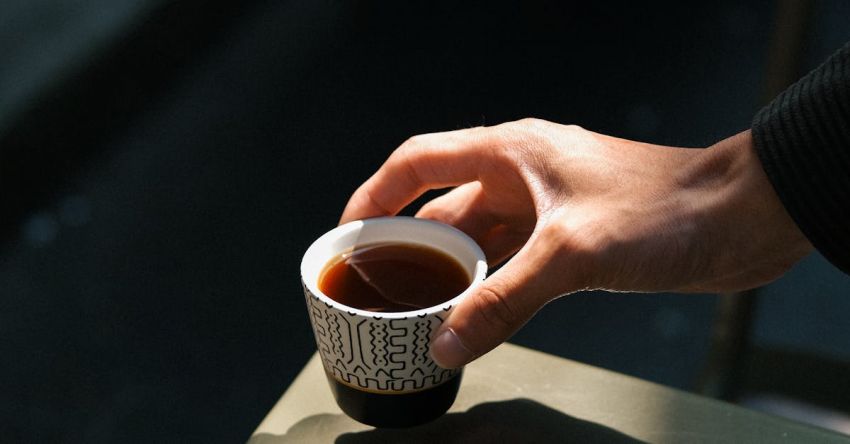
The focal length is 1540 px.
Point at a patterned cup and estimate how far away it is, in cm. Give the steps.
Position in the image: (385, 339)
Opposite edges: (385, 425), (387, 217)
Size in the image = √((387 - 385)² + (425 - 217)²) = 208 px
Actual size ≈ 8.4 cm
Distance = focal length × actual size / size in the image = 1540 × 8.4 / 208 = 62.2 cm
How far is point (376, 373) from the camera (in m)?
0.614
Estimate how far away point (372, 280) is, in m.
0.652
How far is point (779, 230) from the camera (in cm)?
63.5
